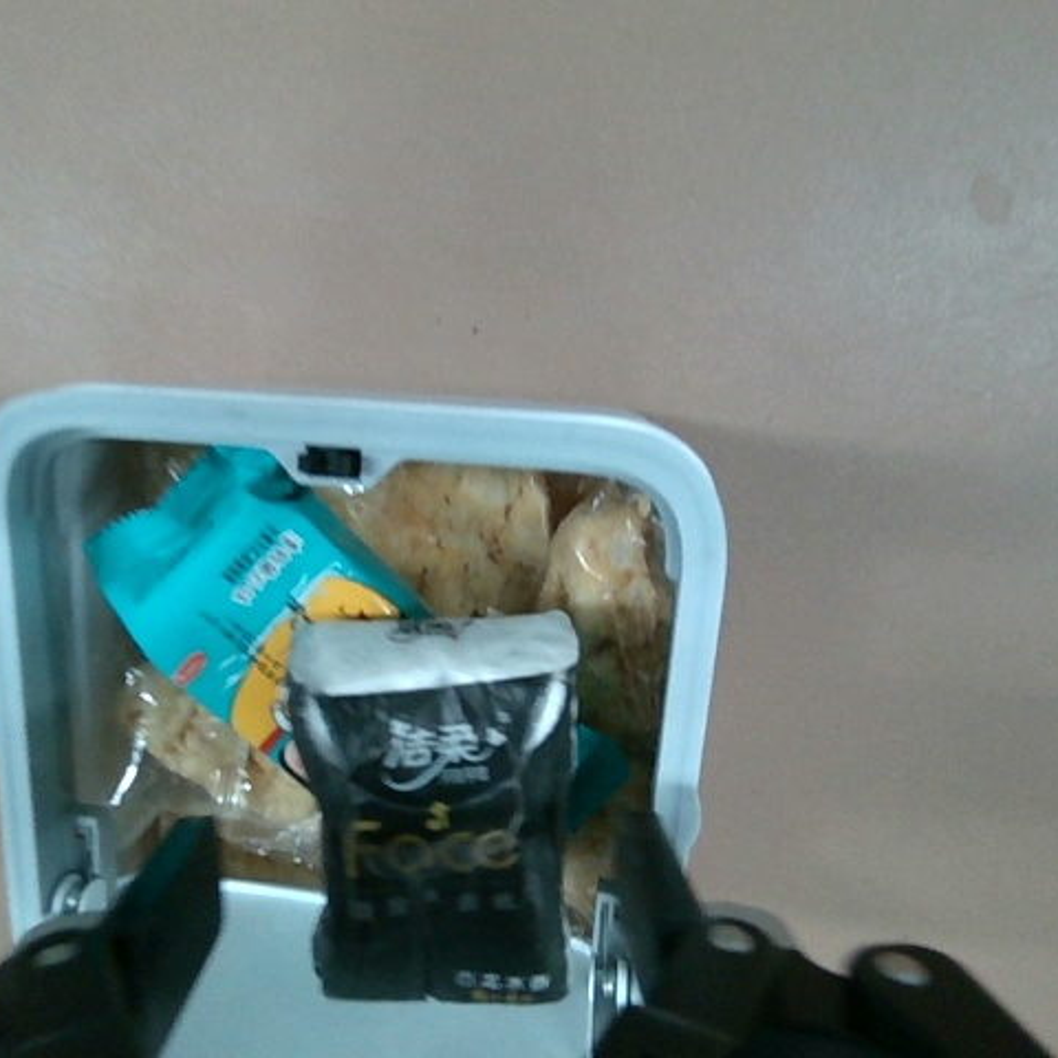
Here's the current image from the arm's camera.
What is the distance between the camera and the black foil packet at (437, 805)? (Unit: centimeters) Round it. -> Around 15 centimeters.
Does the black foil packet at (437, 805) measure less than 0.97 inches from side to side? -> No.
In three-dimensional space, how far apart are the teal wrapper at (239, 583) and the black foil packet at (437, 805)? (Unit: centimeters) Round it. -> Around 6 centimeters.
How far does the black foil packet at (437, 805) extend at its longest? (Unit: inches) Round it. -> Around 3 inches.
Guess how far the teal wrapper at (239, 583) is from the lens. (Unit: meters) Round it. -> Around 0.17 meters.
